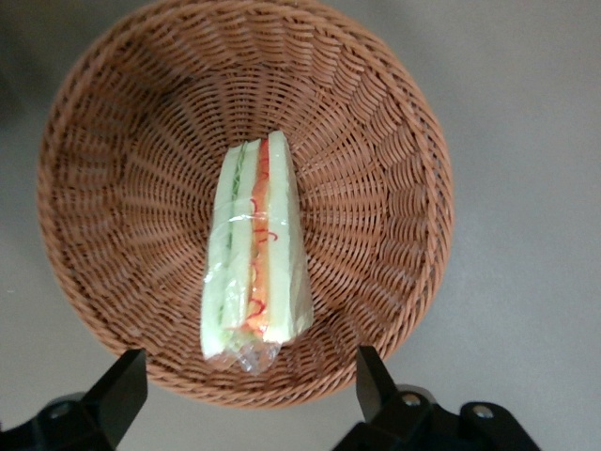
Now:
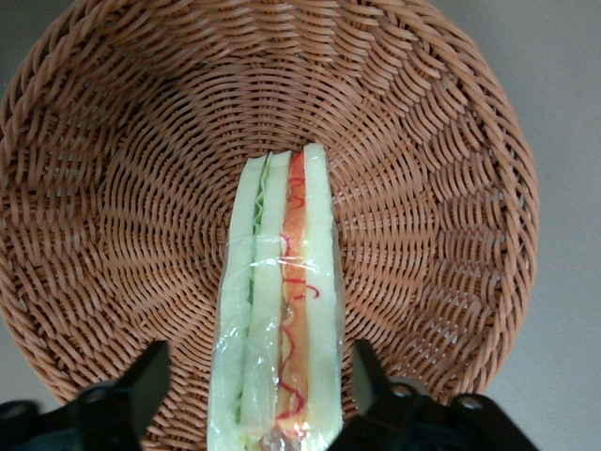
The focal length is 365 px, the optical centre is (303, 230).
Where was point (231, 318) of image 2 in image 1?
[215, 258]
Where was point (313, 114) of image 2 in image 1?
[276, 108]
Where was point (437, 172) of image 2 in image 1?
[379, 145]
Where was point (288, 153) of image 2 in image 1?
[258, 141]
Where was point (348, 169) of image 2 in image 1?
[308, 149]
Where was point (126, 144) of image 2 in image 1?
[137, 146]
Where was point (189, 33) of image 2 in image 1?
[176, 56]
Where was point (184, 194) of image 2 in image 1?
[184, 181]
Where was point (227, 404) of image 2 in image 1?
[213, 312]
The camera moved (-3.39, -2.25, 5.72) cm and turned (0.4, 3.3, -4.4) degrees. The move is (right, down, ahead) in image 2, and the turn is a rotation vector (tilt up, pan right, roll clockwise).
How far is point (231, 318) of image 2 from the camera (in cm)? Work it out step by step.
Match in image 1: (215, 258)
Lens distortion: small
Without the rotation = (215, 258) rotated by (-0.4, -3.3, 4.4) degrees = (190, 253)
Disparity in y = 253 - 318 = -65 px
Pixels from centre = 253 - 230 = 23 px
Depth = (focal length * move down - pixels from centre * move ahead) / disparity = (365 * (-2.25) - 23 * 5.72) / (-65) = (-821.25 - 131.56) / (-65) = -952.81 / (-65) = 14.7 cm
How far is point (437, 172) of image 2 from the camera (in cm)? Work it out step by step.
Match in image 1: (379, 145)
Lens distortion: small
Without the rotation = (379, 145) rotated by (-0.4, -3.3, 4.4) degrees = (363, 154)
Disparity in x = 363 - 437 = -74 px
Pixels from centre = 363 - 303 = 60 px
Depth = (focal length * move right - pixels from centre * move ahead) / disparity = (365 * (-3.39) - 60 * 5.72) / (-74) = (-1237.35 - 343.2) / (-74) = -1580.55 / (-74) = 21.4 cm
